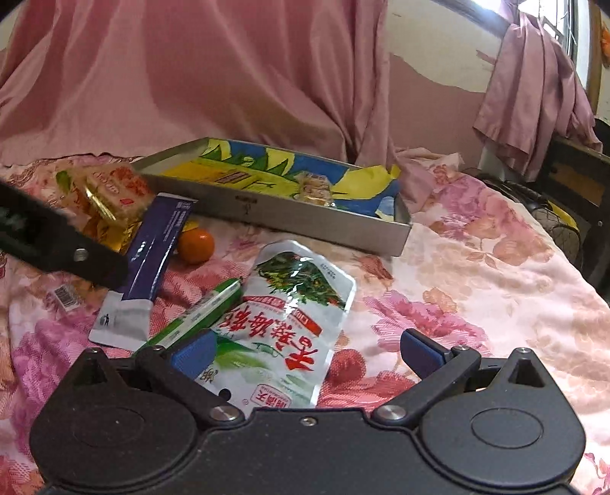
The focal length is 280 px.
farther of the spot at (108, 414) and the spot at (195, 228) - The spot at (195, 228)
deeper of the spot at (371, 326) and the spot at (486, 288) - The spot at (486, 288)
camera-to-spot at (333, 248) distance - 280 millimetres
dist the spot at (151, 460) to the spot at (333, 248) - 254 millimetres
